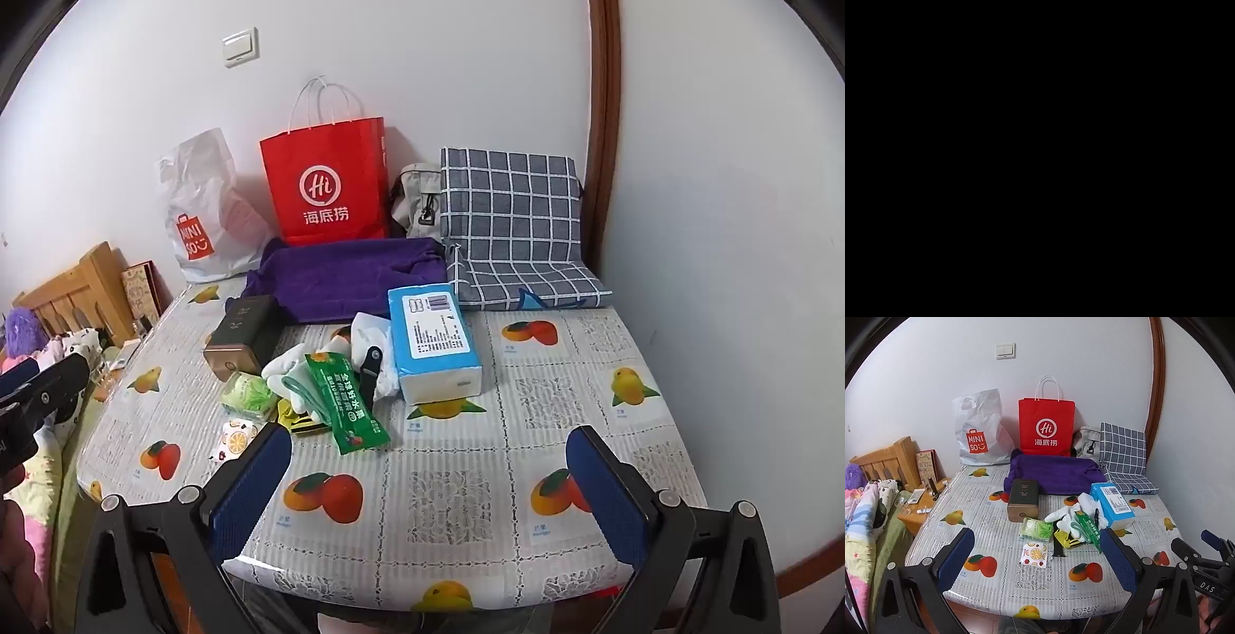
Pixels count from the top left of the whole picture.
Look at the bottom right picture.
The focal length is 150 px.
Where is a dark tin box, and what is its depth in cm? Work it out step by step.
Location: (1023, 500)
Endpoints: (1008, 500), (1038, 501)
Span in the image = sqrt((1038 - 1008)**2 + (501 - 500)**2) = 30 px
Actual span ~ 7.8 cm
Depth = focal length * actual span / span in the image = 150 * 7.8 / 30 = 39.0 cm
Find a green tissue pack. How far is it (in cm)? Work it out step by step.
Location: (1037, 530)
Endpoints: (1021, 527), (1052, 534)
Span in the image = sqrt((1052 - 1021)**2 + (534 - 527)**2) = 32 px
Actual span ~ 8.0 cm
Depth = focal length * actual span / span in the image = 150 * 8.0 / 32 = 37.5 cm
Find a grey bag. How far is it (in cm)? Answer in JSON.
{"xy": [1086, 443], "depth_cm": 63.8}
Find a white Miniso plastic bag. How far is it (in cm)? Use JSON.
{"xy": [981, 431], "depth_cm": 50.2}
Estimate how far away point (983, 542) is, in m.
0.344
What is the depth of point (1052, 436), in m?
0.607
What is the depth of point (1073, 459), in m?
0.643
